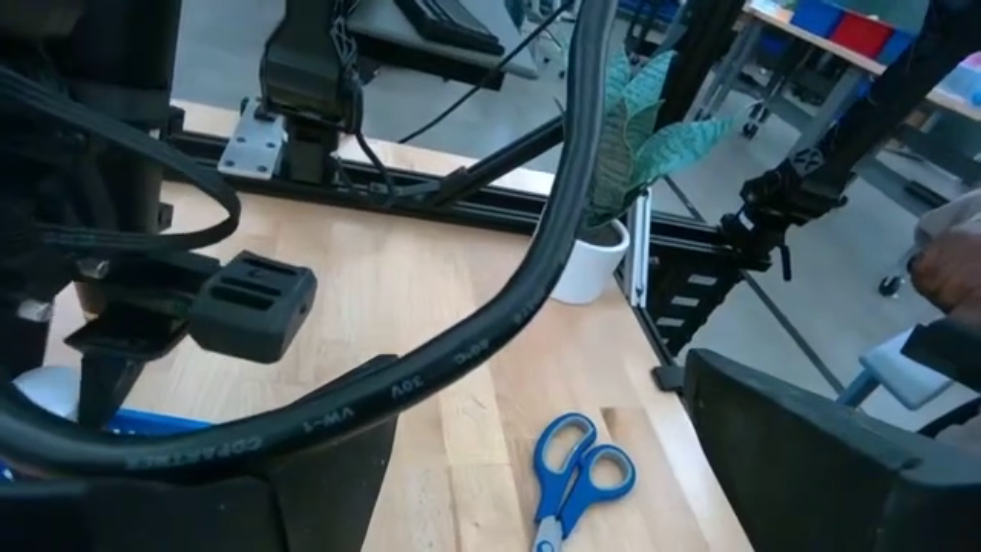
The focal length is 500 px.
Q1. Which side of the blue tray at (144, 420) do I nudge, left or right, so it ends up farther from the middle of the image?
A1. Right

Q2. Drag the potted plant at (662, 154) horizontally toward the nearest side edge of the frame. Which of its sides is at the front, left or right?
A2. Right

